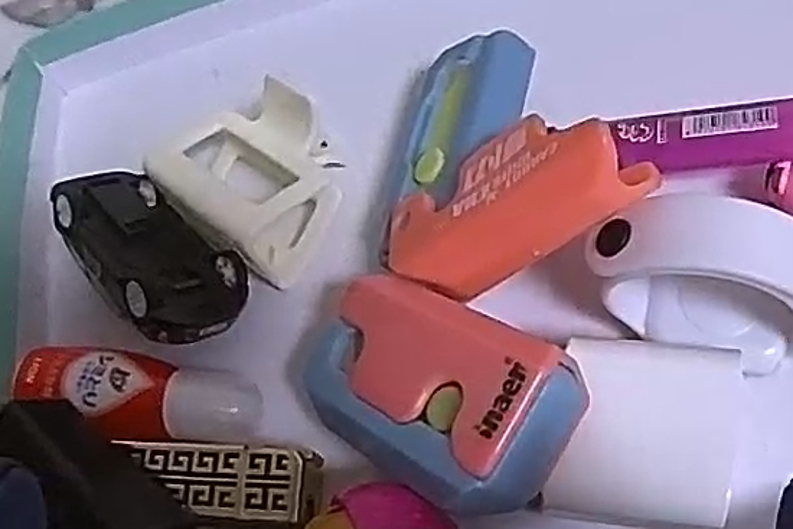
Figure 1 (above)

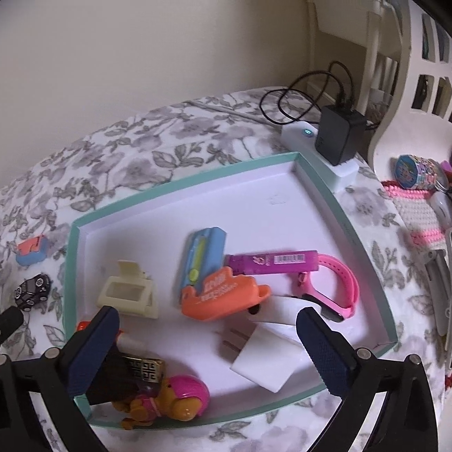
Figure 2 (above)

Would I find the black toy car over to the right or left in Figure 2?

left

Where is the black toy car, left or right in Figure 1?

left

